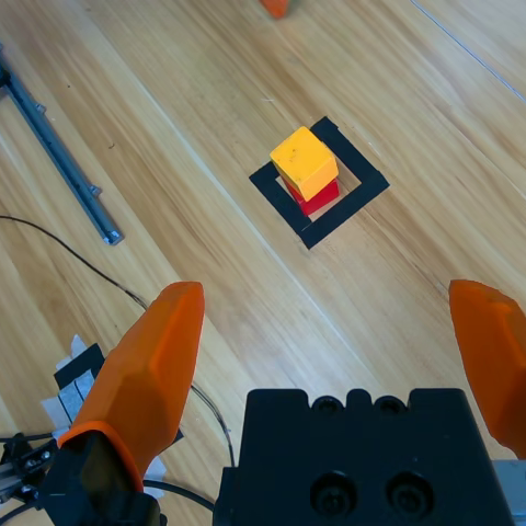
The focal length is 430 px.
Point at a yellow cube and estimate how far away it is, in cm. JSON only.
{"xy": [306, 163], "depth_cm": 35.4}
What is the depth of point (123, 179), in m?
0.470
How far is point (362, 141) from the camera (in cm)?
43.6
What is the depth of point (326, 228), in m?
0.425
